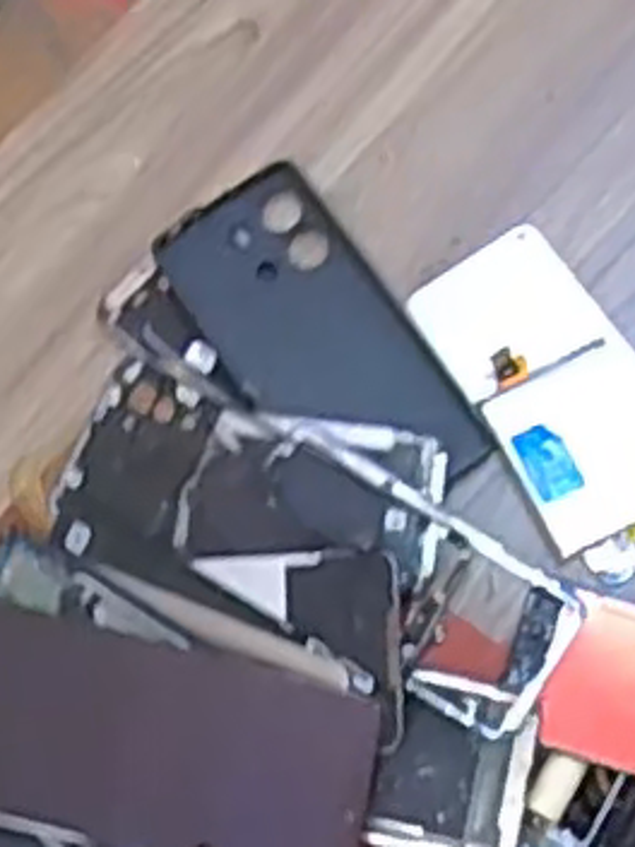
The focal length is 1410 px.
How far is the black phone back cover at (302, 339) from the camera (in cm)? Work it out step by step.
Endpoints: (236, 186), (451, 481)
True size: about 15.8 cm
Apparent size = sqrt((451 - 236)^2 + (481 - 186)^2) = 365 px
Depth = focal length * true size / apparent size = 1410 * 15.8 / 365 = 61.0 cm
